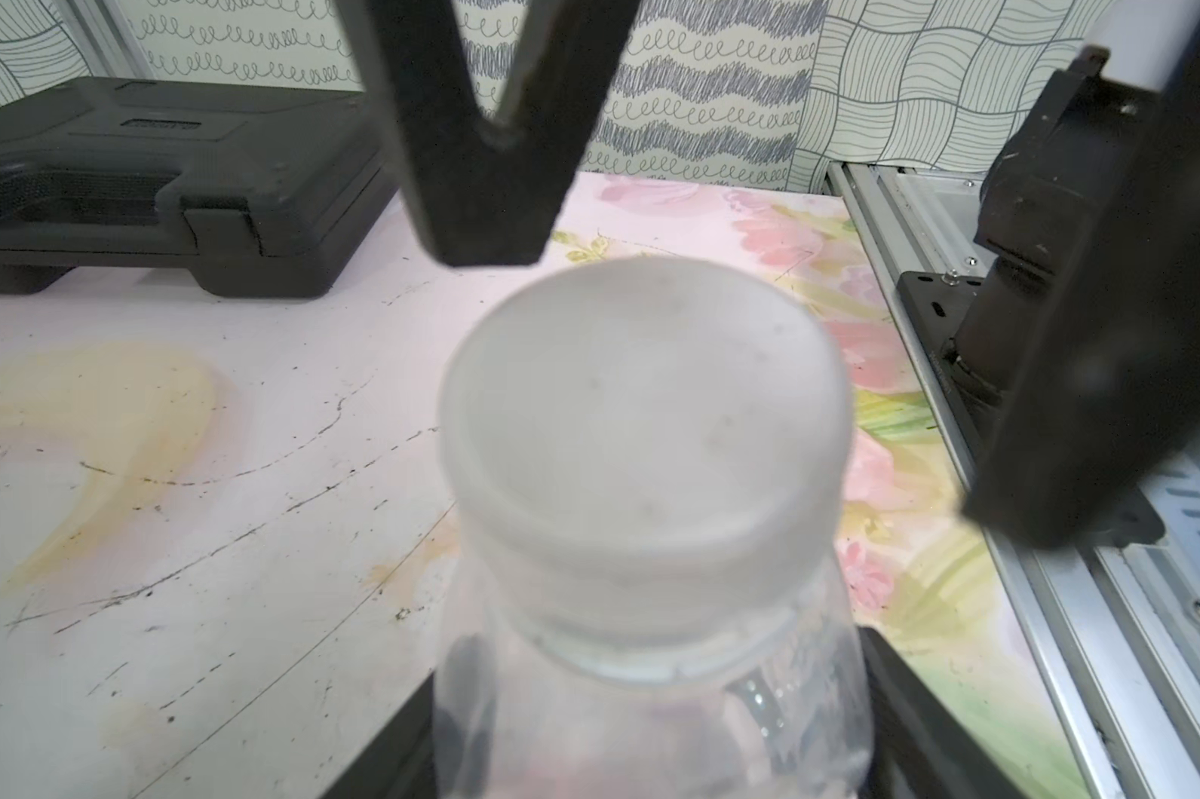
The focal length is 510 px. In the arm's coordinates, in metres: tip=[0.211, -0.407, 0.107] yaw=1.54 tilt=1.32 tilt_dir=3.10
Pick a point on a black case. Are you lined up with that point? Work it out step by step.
Black case: at (236, 184)
Going straight down, the gripper lands at: (661, 795)
Gap right in the image ≈ -0.240 m
Gap up in the image ≈ 0.240 m
Image right, in the arm's axes = (cos(yaw), sin(yaw)) = (cos(1.54), sin(1.54)) = (0.031, 1.000)
Image up, in the arm's axes = (-sin(yaw), cos(yaw)) = (-1.000, 0.031)
Move = gap right × image right + gap up × image up = -0.240 × (0.031, 1.000) + 0.240 × (-1.000, 0.031) = (-0.247, -0.233) m
Target = tip + move = (0.211, -0.407) + (-0.247, -0.233) = (-0.036, -0.640) m
Length of the move = √((-0.247)² + (-0.233)²) = 0.340 m
Lined up (within 0.02 m)? 0.340 ≥ 0.02, so no
